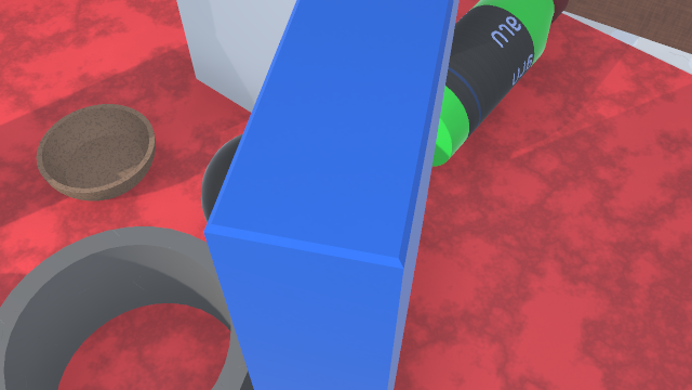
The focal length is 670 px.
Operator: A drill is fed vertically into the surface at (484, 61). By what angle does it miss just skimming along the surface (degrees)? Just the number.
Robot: 60
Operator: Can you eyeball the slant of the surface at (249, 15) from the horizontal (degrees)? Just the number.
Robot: 90
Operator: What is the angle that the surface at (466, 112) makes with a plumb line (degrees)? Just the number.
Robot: 32
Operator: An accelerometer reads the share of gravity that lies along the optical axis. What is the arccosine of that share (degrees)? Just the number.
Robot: 36
